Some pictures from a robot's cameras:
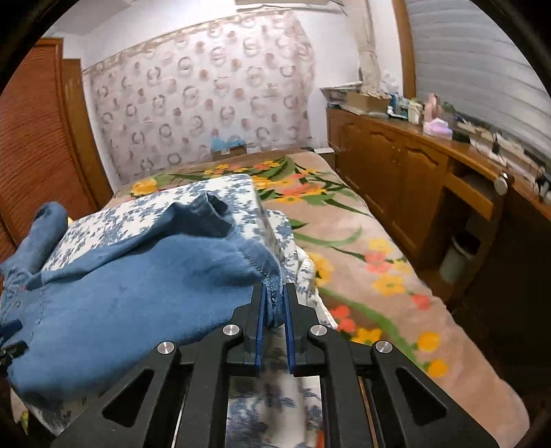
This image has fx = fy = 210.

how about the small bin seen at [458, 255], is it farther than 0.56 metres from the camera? Yes.
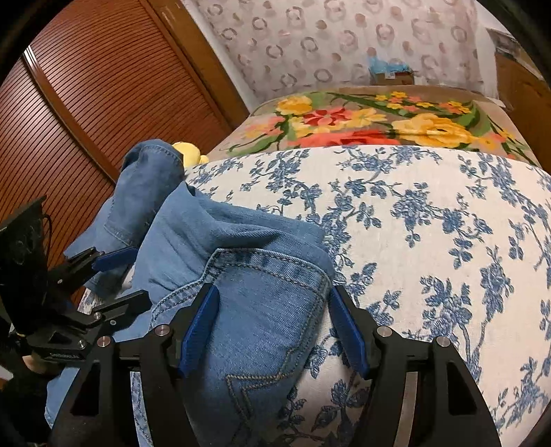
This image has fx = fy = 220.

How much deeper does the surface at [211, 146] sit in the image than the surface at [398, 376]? Around 1.049 metres.
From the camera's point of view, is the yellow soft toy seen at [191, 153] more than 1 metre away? No.
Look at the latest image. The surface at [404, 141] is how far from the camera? Around 0.579 metres.
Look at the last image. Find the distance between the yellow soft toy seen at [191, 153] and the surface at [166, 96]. Around 0.417 metres.
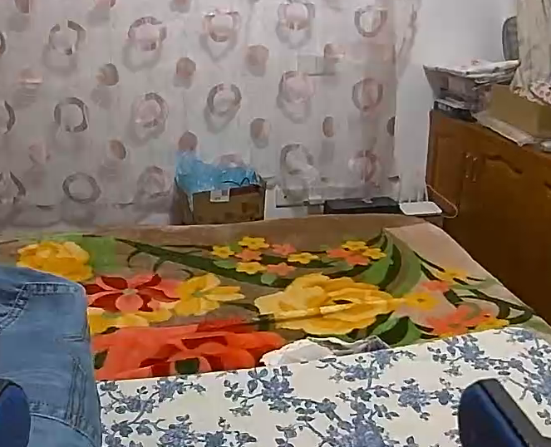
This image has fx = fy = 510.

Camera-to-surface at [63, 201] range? Around 2.015 metres.
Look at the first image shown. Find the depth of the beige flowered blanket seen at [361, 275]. Around 0.513 metres.
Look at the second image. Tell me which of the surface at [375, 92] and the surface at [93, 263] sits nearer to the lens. The surface at [93, 263].
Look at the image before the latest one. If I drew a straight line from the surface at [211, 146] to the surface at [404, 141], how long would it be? Around 0.927 metres.
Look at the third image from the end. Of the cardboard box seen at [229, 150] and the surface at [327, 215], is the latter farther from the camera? No.
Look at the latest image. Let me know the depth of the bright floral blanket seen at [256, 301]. Around 1.144 metres.
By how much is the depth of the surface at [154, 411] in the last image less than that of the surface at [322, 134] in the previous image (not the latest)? 0.330 metres.
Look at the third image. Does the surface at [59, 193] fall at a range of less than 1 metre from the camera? No.
